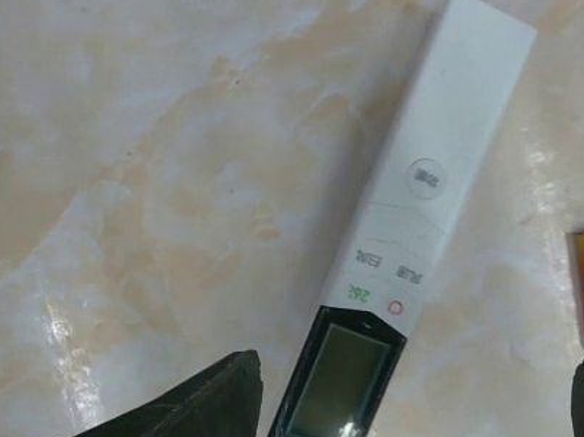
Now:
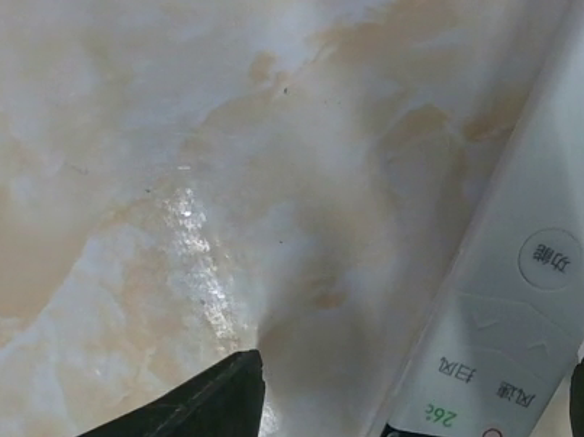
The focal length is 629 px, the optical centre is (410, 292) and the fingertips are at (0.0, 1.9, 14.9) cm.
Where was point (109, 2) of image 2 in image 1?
[106, 17]
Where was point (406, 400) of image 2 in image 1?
[334, 283]
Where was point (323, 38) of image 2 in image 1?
[264, 47]
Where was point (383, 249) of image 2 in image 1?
[307, 197]
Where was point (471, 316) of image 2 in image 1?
[377, 219]
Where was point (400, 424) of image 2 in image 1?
[330, 302]
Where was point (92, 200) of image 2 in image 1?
[82, 161]
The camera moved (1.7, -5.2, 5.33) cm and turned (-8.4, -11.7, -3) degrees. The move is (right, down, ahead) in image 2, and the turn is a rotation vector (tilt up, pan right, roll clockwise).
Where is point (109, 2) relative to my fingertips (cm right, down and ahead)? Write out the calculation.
In image 1: (106, 17)
Lens distortion: small
Corrected for the turn = (106, 17) rotated by (8.4, 11.7, 3) degrees = (252, -88)
Shift in x = 252 - 109 = 143 px
Pixels from centre = 252 - 410 = -158 px
Depth = (focal length * move right - pixels from centre * move ahead) / shift = (629 * 1.7 - (-158) * 5.33) / 143 = (1069.3 - (-842.14)) / 143 = 1911.44 / 143 = 13.4 cm
Right of the camera: about -6.5 cm
Down from the camera: about -6.3 cm
Offset = (right, down, depth) - fingertips = (-6.5, -6.3, 13.4) - (0.0, 1.9, 14.9) = (-6.5, -8.2, -1.5) cm
Between the fingers? no
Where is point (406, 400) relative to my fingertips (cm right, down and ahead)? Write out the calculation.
In image 1: (334, 283)
Lens distortion: small
Corrected for the turn = (334, 283) rotated by (8.4, 11.7, 3) degrees = (466, 189)
Shift in y = 189 - 400 = -211 px
Pixels from centre = 189 - 292 = -103 px
Depth = (focal length * move down - pixels from centre * move ahead) / shift = (629 * (-5.2) - (-103) * 5.33) / (-211) = (-3270.8 - (-548.99)) / (-211) = -2721.81 / (-211) = 12.9 cm
Right of the camera = (x - centre x) * depth / focal length = (406 - 410) * 12.9 / 629 = -0.1 cm
Down from the camera = (y - centre y) * depth / focal length = (400 - 292) * 12.9 / 629 = 2.2 cm
Offset = (right, down, depth) - fingertips = (-0.1, 2.2, 12.9) - (0.0, 1.9, 14.9) = (-0.1, 0.3, -2.0) cm
Between the fingers? maybe
